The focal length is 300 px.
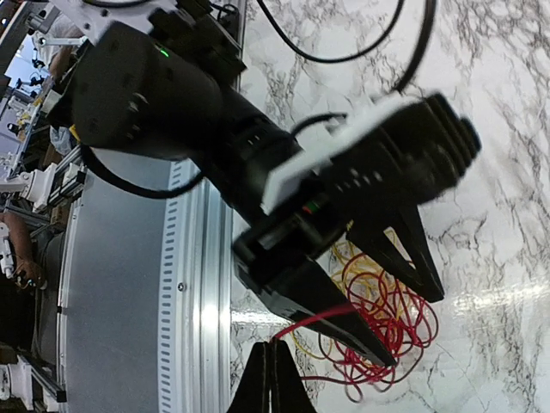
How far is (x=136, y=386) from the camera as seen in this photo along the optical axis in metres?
0.35

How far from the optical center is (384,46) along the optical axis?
0.29m

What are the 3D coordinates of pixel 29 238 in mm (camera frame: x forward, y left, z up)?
(687, 717, -105)

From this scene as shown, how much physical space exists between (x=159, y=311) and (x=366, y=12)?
0.48 metres

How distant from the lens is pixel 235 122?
0.17 metres

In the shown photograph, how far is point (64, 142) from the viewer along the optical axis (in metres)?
1.16

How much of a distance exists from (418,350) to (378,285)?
0.06 meters

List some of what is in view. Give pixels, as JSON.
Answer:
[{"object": "red strand", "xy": [313, 317]}]

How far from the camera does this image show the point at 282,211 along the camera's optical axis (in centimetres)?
13.8

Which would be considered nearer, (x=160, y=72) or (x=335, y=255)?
(x=160, y=72)

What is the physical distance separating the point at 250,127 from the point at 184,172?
0.27 metres

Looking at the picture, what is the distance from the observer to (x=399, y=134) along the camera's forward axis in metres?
0.07

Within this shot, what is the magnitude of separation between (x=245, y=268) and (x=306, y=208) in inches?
1.58

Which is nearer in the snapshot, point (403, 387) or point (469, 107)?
point (403, 387)

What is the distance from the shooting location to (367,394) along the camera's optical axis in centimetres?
19.8

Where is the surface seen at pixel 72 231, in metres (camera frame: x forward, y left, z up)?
(0.612, 0.476, -0.066)

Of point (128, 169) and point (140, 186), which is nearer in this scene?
point (140, 186)

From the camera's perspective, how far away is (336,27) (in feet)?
1.11
